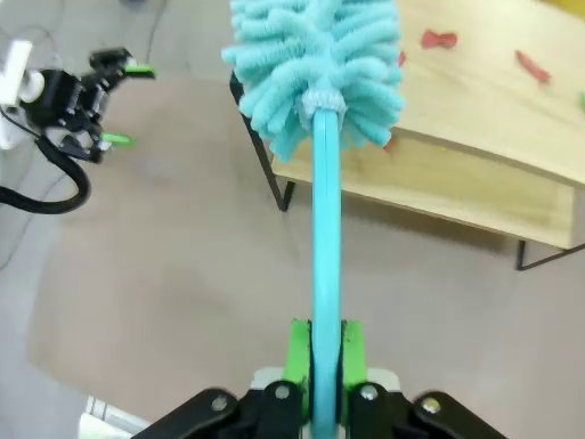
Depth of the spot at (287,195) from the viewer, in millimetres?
651 mm
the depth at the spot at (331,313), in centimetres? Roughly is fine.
13 cm
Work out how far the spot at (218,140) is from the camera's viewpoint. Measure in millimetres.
691 mm
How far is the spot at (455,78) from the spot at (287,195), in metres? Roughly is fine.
0.38 m
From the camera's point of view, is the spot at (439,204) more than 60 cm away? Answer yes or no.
No
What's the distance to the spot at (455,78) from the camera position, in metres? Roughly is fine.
0.31 m
